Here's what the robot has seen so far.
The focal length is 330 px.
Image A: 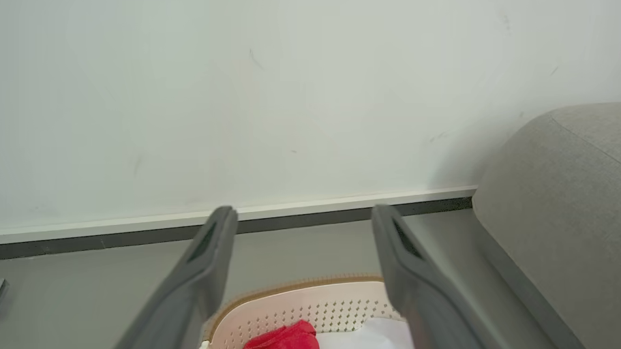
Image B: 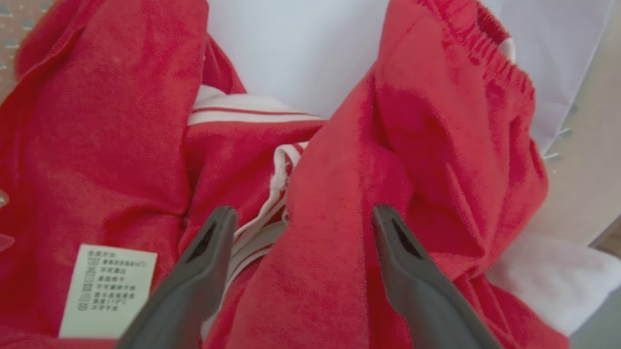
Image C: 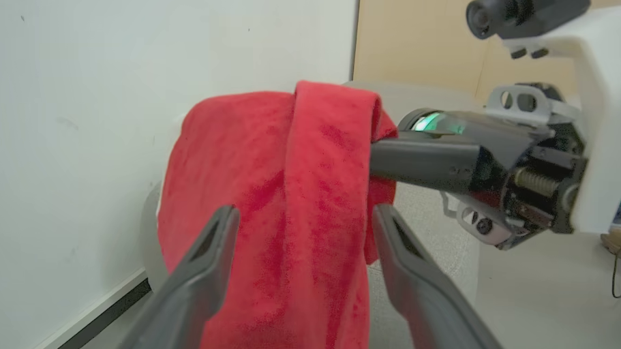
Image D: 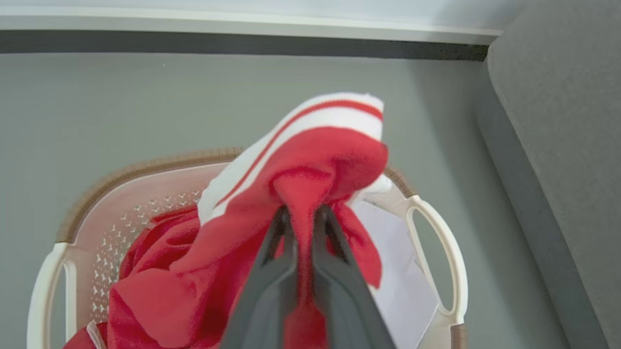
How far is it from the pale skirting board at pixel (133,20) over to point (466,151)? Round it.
54 centimeters

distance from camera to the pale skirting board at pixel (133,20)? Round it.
42 centimeters

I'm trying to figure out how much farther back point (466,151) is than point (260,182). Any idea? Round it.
47 centimeters

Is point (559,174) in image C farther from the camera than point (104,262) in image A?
no

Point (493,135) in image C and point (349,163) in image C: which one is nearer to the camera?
point (349,163) in image C

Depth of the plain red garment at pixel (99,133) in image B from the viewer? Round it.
15 centimeters

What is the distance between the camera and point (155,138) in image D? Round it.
43 centimeters

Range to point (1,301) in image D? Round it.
31 centimeters

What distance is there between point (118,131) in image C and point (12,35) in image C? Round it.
22 centimeters

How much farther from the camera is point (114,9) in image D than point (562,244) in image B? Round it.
28 centimeters

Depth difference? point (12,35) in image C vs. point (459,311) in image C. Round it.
38 centimeters

